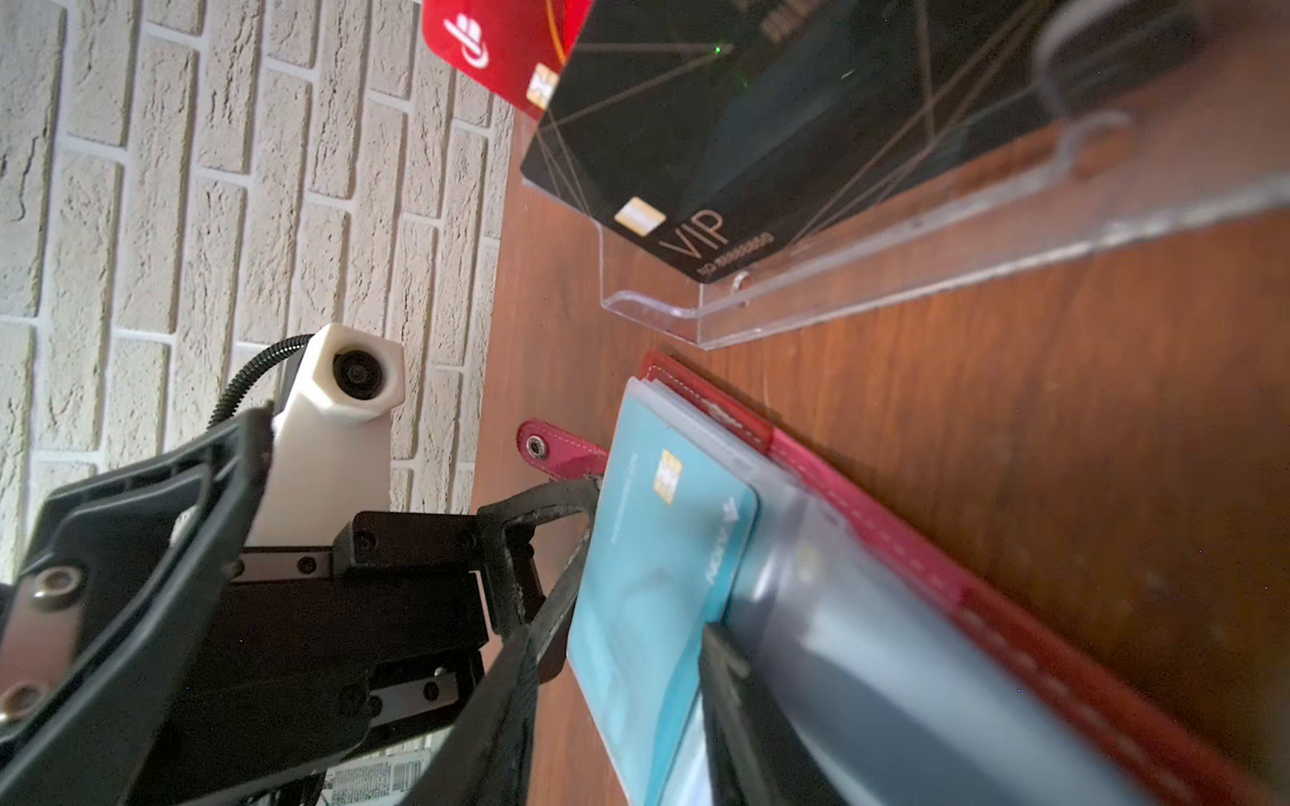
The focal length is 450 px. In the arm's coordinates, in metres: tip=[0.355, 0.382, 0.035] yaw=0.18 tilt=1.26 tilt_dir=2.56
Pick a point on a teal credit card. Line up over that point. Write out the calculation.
Teal credit card: pixel (664, 558)
Where the gripper would land: (671, 644)
Error right in the image ≈ -0.002 m
Error up in the image ≈ 0.018 m
Image right, in the arm's axes = (cos(yaw), sin(yaw)) = (cos(0.18), sin(0.18)) = (0.984, 0.179)
Image up, in the arm's axes = (-sin(yaw), cos(yaw)) = (-0.179, 0.984)
Move = error right × image right + error up × image up = -0.002 × (0.984, 0.179) + 0.018 × (-0.179, 0.984) = (-0.005, 0.017) m
Target = tip + move = (0.355, 0.382) + (-0.005, 0.017) = (0.350, 0.399) m
Distance to move = √((-0.005)² + 0.017²) = 0.018 m
Already lined up (within 0.02 m)? 0.018 < 0.02, so yes
